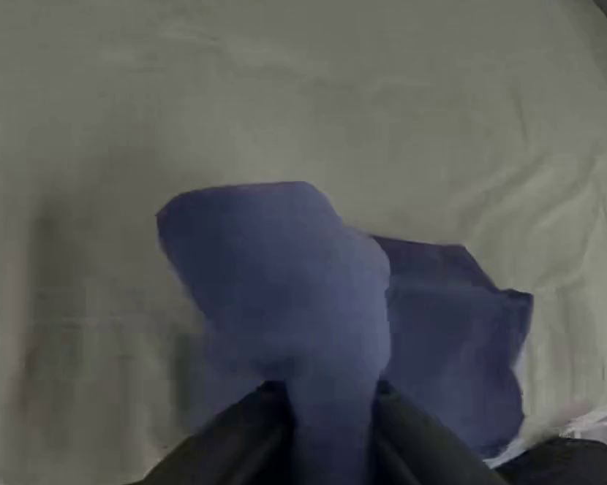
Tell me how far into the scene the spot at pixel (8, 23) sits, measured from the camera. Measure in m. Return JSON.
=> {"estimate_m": 0.252}
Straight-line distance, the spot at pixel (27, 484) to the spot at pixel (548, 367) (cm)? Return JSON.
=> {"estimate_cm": 44.8}
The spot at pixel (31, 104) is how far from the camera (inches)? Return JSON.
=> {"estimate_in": 9.8}
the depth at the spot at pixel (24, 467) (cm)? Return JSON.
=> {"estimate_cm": 18.7}
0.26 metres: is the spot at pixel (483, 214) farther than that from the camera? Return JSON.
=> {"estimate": true}
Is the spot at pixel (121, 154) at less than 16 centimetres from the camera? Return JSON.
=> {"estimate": false}
